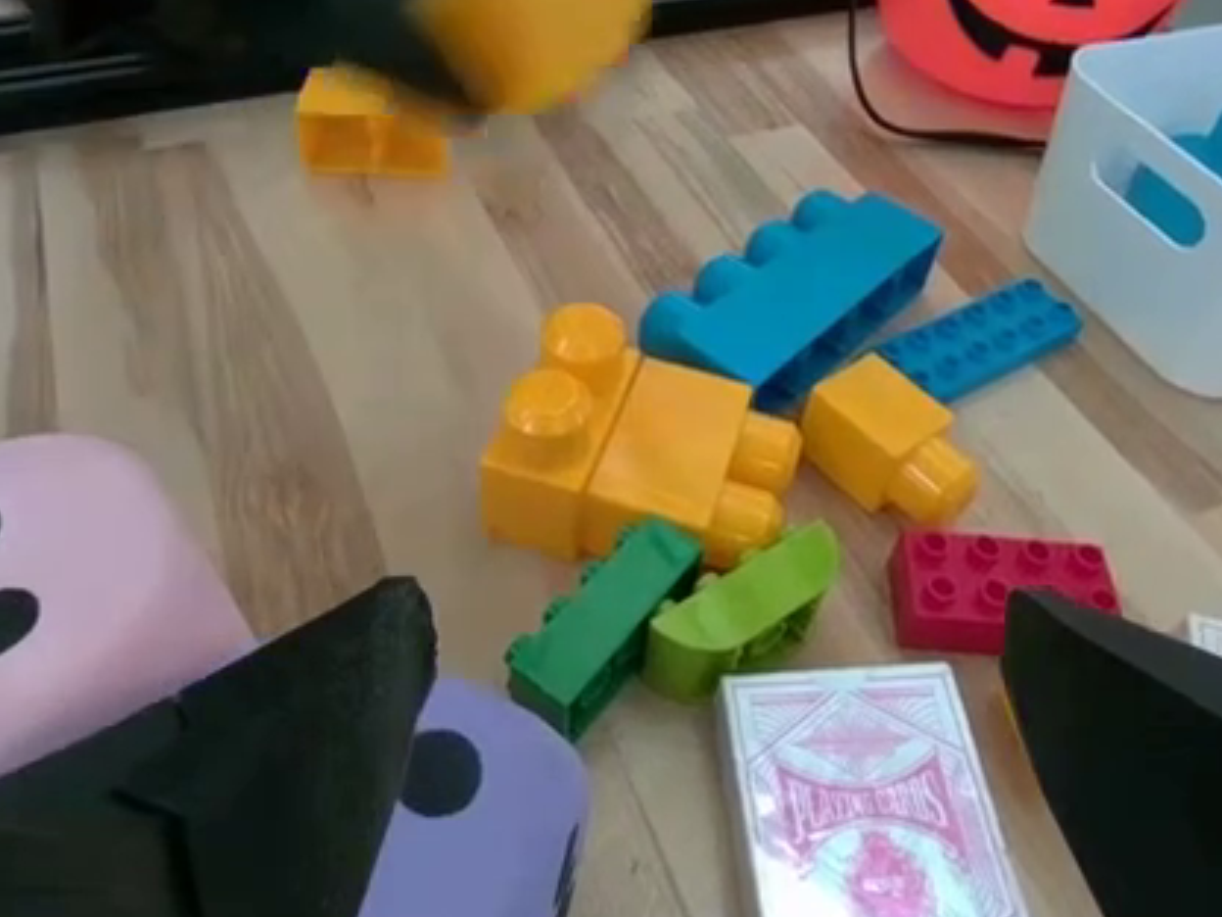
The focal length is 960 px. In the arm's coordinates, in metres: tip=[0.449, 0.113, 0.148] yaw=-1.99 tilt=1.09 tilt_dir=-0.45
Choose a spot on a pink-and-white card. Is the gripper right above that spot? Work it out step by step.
Pink-and-white card: pixel (873, 850)
Going straight down, the gripper lands: below the image
Gap right in the image ≈ 0.056 m
Gap up in the image ≈ 0.026 m
Image right, in the arm's axes = (cos(yaw), sin(yaw)) = (cos(-1.99), sin(-1.99)) = (-0.407, -0.913)
Image up, in the arm's axes = (-sin(yaw), cos(yaw)) = (0.913, -0.407)
Move = gap right * image right + gap up * image up = 0.056 * (-0.407, -0.913) + 0.026 * (0.913, -0.407) = (0.001, -0.062) m
Goal = tip + move = (0.449, 0.113) + (0.001, -0.062) = (0.450, 0.051) m
Distance to move = sqrt(0.001^2 + (-0.062)^2) = 0.062 m
Lined up (within 0.02 m)? 0.062 >= 0.02, so no
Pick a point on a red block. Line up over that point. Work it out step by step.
Red block: pixel (959, 571)
Going straight down, the gripper lands: below the image
Gap right in the image ≈ 0.096 m
Gap up in the image ≈ 0.109 m
Image right, in the arm's axes = (cos(yaw), sin(yaw)) = (cos(-1.99), sin(-1.99)) = (-0.407, -0.913)
Image up, in the arm's axes = (-sin(yaw), cos(yaw)) = (0.913, -0.407)
Move = gap right * image right + gap up * image up = 0.096 * (-0.407, -0.913) + 0.109 * (0.913, -0.407) = (0.060, -0.132) m
Goal = tip + move = (0.449, 0.113) + (0.060, -0.132) = (0.509, -0.019) m
Distance to move = sqrt(0.060^2 + (-0.132)^2) = 0.145 m
Lined up before the move (within 0.02 m)? 0.145 >= 0.02, so no
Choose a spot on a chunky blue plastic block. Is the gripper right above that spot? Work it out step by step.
Chunky blue plastic block: pixel (788, 307)
Going straight down, the gripper lands: below the image
Gap right in the image ≈ 0.052 m
Gap up in the image ≈ 0.214 m
Image right, in the arm's axes = (cos(yaw), sin(yaw)) = (cos(-1.99), sin(-1.99)) = (-0.407, -0.913)
Image up, in the arm's axes = (-sin(yaw), cos(yaw)) = (0.913, -0.407)
Move = gap right * image right + gap up * image up = 0.052 * (-0.407, -0.913) + 0.214 * (0.913, -0.407) = (0.174, -0.135) m
Goal = tip + move = (0.449, 0.113) + (0.174, -0.135) = (0.623, -0.022) m
Distance to move = sqrt(0.174^2 + (-0.135)^2) = 0.220 m
Lined up (within 0.02 m)? 0.220 >= 0.02, so no
